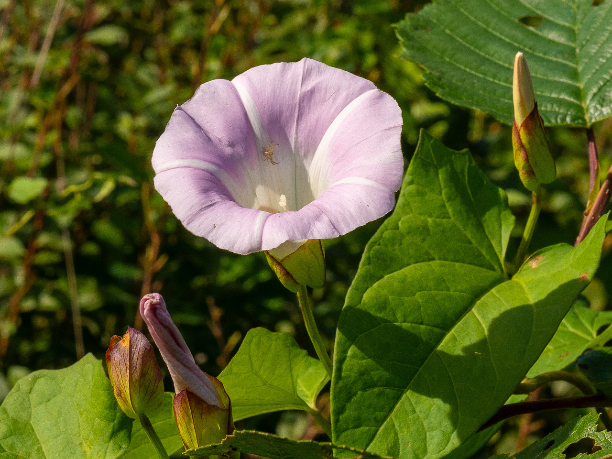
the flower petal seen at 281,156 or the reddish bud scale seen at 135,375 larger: the flower petal
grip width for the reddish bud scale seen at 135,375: 0.01 metres
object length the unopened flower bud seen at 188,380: 0.03 metres
